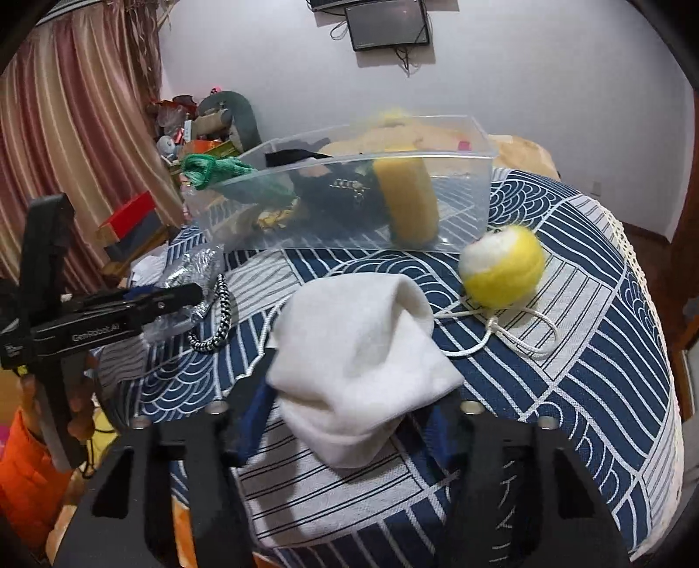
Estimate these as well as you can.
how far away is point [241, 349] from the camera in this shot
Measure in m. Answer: 0.157 m
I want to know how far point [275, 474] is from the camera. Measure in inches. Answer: 3.7 in
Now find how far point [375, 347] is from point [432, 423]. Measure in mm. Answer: 31 mm
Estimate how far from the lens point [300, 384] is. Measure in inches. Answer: 3.3 in
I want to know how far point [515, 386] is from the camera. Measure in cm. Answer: 9.8 cm
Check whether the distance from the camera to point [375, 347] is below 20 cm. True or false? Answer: true
